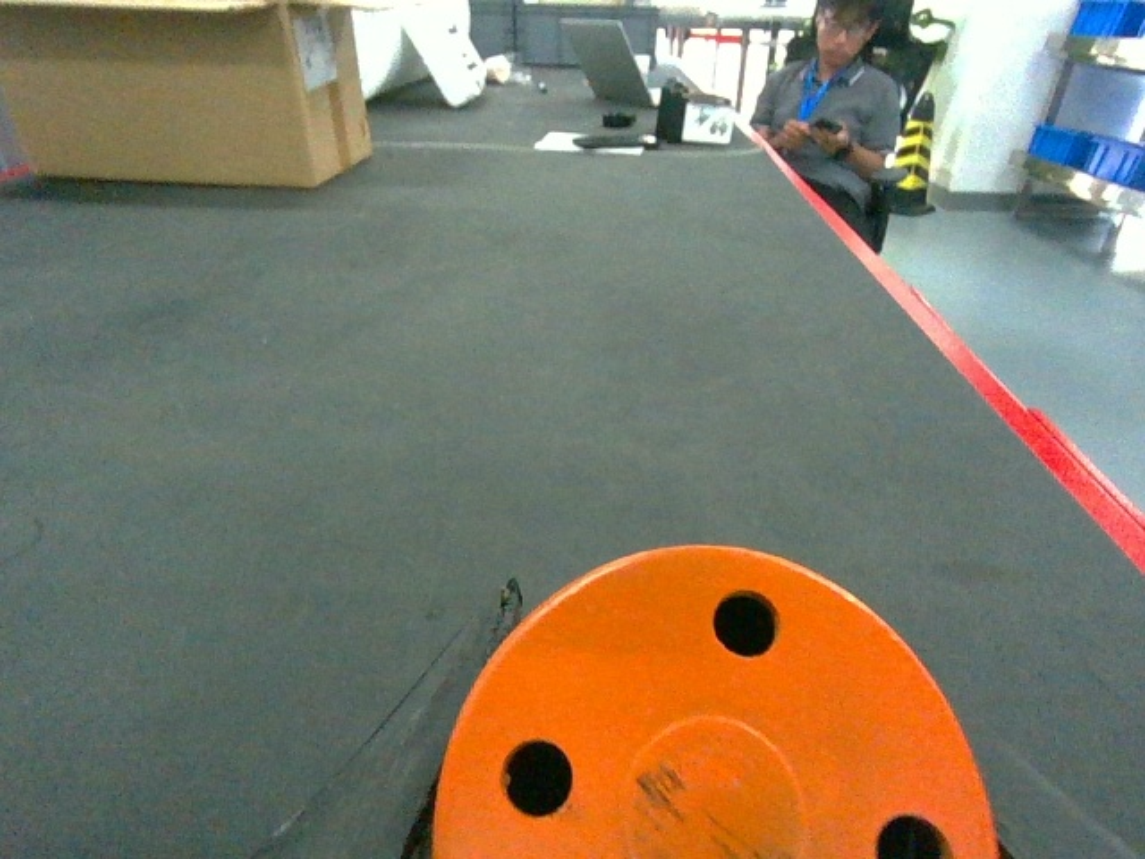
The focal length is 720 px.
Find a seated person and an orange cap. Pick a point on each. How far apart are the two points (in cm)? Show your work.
Seated person: at (827, 99), depth ≈ 231.3 cm
Orange cap: at (716, 725), depth ≈ 6.7 cm
Offset across the image ≈ 138.3 cm
Depth offset = 231.3 − 6.7 = 224.6 cm
Straight-line distance = √(offset across the image² + depth offset²) = √(138.3² + 224.6²) = 263.8 cm
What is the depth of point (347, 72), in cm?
119.2
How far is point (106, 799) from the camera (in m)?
0.29
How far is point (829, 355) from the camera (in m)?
0.67
